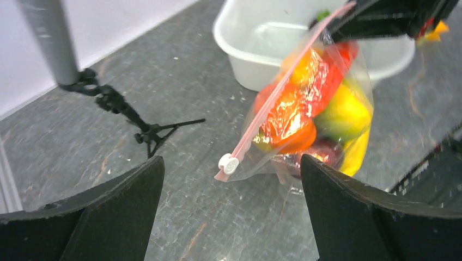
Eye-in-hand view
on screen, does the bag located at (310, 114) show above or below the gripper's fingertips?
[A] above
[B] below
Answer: A
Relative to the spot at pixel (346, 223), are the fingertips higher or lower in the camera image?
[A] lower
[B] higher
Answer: B
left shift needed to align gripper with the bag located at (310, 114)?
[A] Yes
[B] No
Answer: B
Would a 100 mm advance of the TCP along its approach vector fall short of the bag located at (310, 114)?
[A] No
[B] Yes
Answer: A
